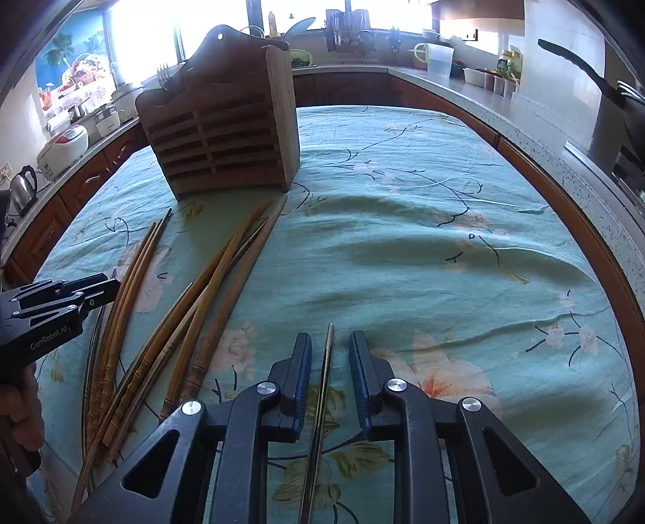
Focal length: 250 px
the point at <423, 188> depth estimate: 21.1 centimetres.
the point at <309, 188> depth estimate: 22.0 centimetres.
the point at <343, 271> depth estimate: 15.6 centimetres.
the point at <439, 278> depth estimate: 14.7 centimetres.
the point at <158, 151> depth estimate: 18.9 centimetres.
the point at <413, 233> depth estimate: 17.2 centimetres.
